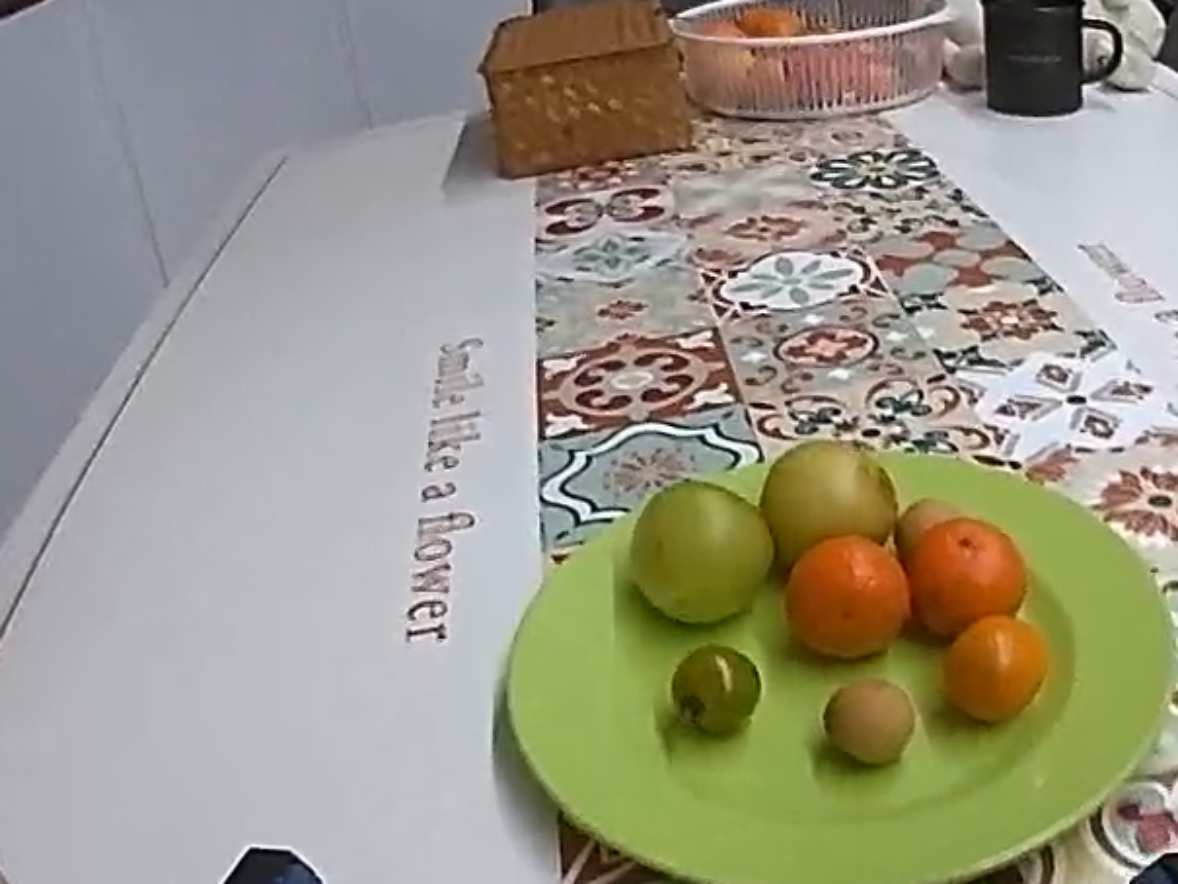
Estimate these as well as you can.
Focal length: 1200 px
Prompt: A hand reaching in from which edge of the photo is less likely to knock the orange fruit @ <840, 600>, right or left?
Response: Left.

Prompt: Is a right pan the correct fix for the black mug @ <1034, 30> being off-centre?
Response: Yes.

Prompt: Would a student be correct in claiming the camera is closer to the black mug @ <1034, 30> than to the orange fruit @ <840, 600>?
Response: No.

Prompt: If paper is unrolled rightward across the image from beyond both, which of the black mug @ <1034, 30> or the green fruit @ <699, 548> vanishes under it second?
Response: The black mug.

